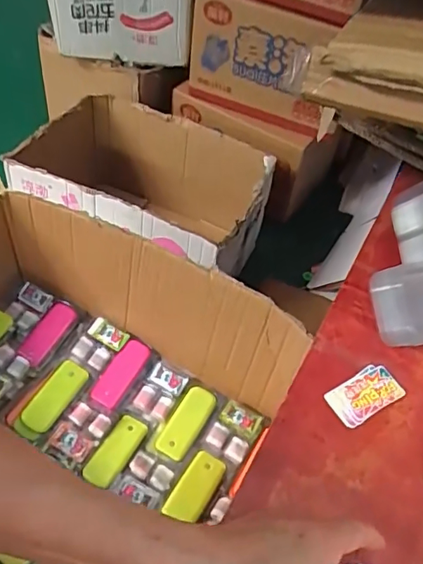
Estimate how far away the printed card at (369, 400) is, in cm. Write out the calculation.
Endpoints: (335, 414), (393, 376)
Actual size ≈ 5.5 cm
Apparent size = √((393 − 335)² + (414 − 376)²) = 69 px
Focal length ≈ 500 px
Distance = focal length × actual size / apparent size = 500 × 5.5 / 69 = 39.9 cm
